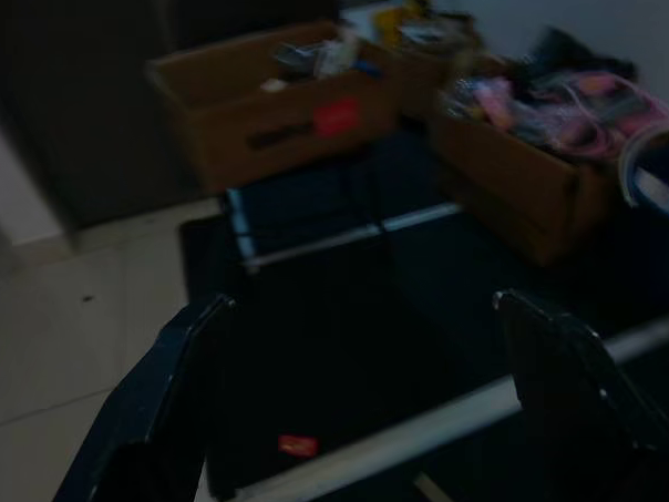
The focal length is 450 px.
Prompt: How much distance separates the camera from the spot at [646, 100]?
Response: 104.0 cm.

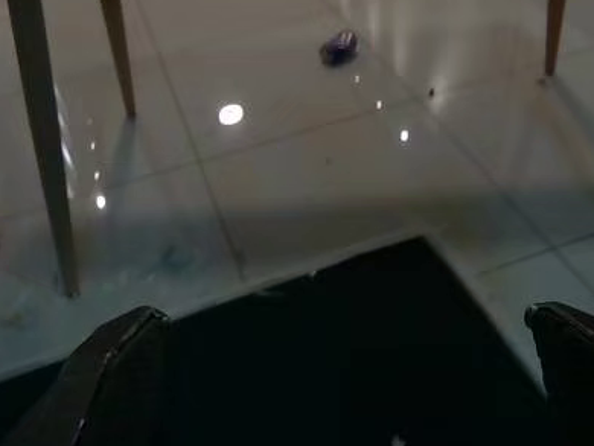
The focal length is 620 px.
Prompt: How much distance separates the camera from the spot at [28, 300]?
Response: 112.8 cm.

